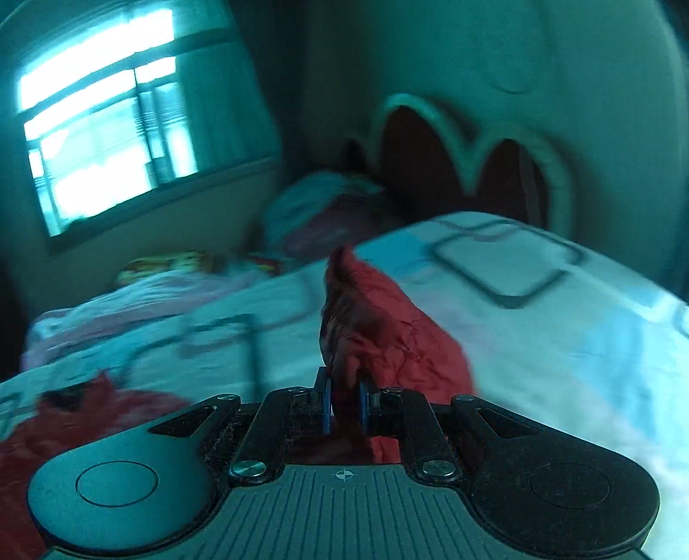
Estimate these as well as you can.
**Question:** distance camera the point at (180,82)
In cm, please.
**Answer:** 136 cm

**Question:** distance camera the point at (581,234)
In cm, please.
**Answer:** 68 cm

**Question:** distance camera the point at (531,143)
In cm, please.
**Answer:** 66 cm

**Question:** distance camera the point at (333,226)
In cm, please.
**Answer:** 123 cm

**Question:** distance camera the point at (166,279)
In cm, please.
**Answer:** 81 cm

